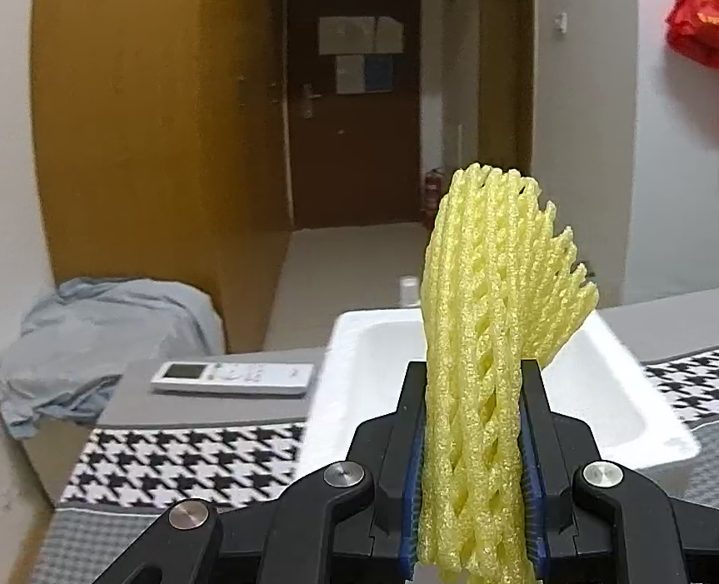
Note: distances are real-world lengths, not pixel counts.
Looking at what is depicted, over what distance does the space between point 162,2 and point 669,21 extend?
1.463m

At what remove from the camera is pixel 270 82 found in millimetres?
2879

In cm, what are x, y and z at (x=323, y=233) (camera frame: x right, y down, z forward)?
(-28.1, -44.2, 395.0)

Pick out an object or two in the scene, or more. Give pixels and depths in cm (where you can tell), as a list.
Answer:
- open white foam box (624,372): 24.6 cm
- black-and-white houndstooth cloth (175,463): 45.3 cm
- yellow foam net sleeve (491,330)
- crumpled pale blue cloth (92,339): 121.9 cm
- white remote control (234,377): 56.6 cm

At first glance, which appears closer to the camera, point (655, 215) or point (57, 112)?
point (57, 112)

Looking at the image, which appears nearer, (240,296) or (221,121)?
(221,121)

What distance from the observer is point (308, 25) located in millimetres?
3508

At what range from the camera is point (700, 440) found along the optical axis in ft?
1.285

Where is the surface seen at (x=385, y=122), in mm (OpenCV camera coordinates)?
(173, -1298, 3819)

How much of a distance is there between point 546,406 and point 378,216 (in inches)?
159.27

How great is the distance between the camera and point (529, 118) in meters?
2.166

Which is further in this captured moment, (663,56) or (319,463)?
(663,56)

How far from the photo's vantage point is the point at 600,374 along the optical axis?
26.4 centimetres

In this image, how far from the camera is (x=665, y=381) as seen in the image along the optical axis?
19.31 inches

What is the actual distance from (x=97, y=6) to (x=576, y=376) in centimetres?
155.1

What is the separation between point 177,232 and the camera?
1.460m

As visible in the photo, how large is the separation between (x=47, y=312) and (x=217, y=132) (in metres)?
0.777

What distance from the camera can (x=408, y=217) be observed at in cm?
410.7
